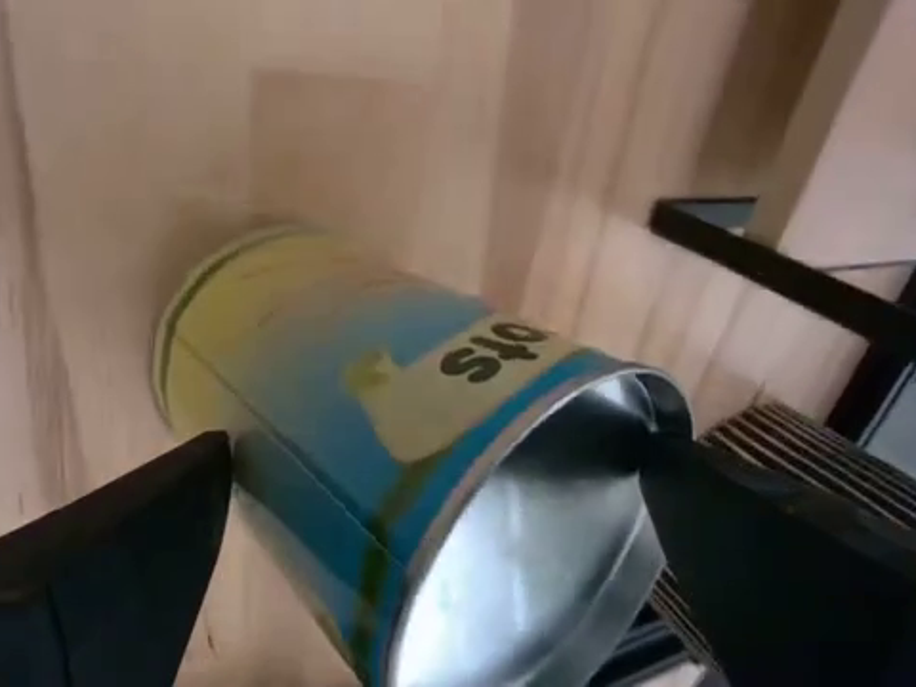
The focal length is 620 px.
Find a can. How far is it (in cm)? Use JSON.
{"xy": [432, 428], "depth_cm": 8.1}
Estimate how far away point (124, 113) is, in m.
0.129
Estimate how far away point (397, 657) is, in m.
0.075
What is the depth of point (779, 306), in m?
0.268
